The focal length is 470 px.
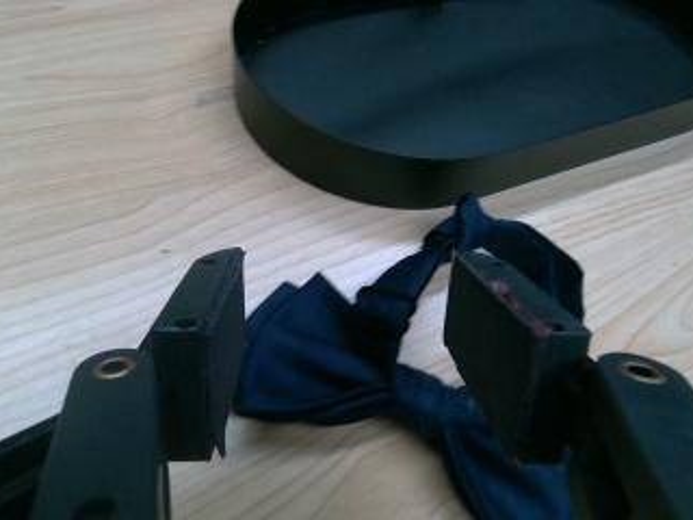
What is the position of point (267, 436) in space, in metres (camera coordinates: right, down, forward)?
(-0.024, 0.054, 0.141)

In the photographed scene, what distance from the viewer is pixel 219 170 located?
197mm

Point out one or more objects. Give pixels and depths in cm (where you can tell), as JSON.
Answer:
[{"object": "black oval tray", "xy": [449, 183], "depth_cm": 19.1}, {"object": "dark blue bow tie", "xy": [351, 349]}]

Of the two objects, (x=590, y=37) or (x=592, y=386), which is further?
(x=590, y=37)

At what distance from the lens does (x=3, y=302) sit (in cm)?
14.8

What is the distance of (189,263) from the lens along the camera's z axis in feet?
0.556

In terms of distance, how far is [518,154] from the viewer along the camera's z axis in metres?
0.194

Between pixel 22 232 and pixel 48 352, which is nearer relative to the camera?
pixel 48 352

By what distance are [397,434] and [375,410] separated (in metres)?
0.014

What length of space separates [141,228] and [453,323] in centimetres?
12.6

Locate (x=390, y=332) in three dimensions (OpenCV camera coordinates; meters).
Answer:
(0.013, 0.021, 0.141)

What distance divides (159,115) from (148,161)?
0.096 feet

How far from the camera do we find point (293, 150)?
0.191 m

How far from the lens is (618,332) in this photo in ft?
0.613

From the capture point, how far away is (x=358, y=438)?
0.146m

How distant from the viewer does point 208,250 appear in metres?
0.174

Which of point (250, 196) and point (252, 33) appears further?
point (252, 33)

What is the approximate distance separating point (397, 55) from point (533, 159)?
102 mm
